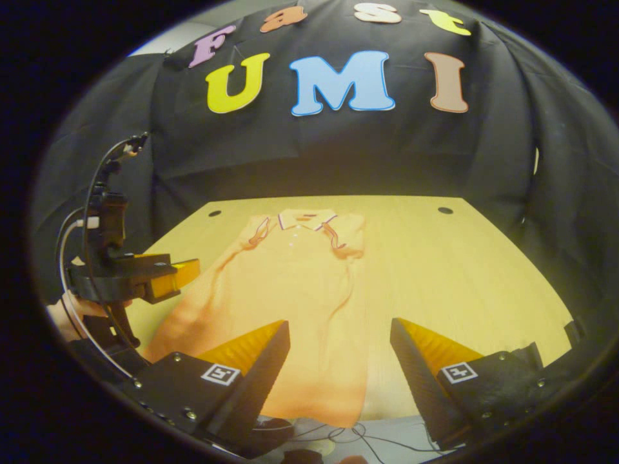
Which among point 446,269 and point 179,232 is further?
point 179,232

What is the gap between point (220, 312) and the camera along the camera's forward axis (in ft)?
1.05

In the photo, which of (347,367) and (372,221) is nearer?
(347,367)

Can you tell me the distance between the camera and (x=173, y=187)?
91.5cm

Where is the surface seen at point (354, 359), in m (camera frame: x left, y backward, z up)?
(-0.054, -0.224, -0.197)

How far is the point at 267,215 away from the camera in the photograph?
0.66 metres

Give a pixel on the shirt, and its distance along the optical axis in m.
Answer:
[300, 296], 0.348 m

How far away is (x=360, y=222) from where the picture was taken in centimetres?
53.7

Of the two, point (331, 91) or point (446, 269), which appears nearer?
point (446, 269)

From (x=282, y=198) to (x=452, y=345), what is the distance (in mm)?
802

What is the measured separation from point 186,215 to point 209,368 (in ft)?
3.81

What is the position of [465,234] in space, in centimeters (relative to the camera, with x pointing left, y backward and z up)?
(-41.8, -43.9, -0.6)

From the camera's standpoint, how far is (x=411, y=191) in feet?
2.34

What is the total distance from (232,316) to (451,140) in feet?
2.84

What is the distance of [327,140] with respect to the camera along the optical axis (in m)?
0.66

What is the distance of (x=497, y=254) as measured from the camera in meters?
0.34

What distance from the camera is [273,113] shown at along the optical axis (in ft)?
2.10

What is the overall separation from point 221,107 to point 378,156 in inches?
26.80
